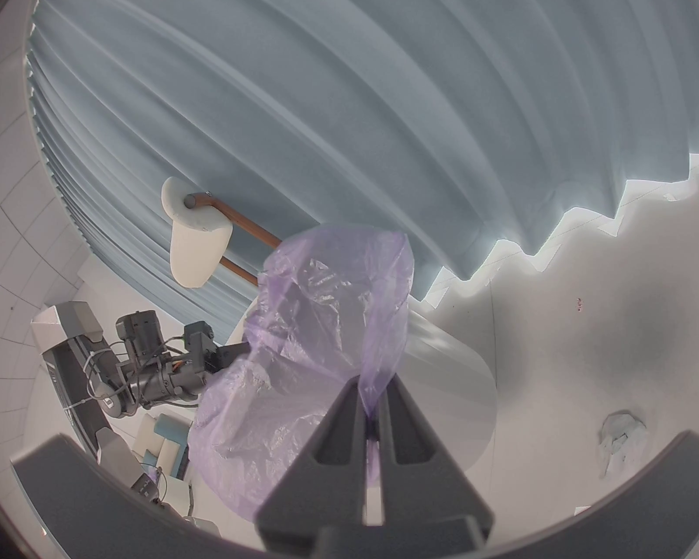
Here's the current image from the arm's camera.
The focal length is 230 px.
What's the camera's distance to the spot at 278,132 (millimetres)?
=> 504 millimeters
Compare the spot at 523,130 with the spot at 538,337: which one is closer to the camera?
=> the spot at 523,130
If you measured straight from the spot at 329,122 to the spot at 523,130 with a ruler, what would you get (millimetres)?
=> 406 millimeters
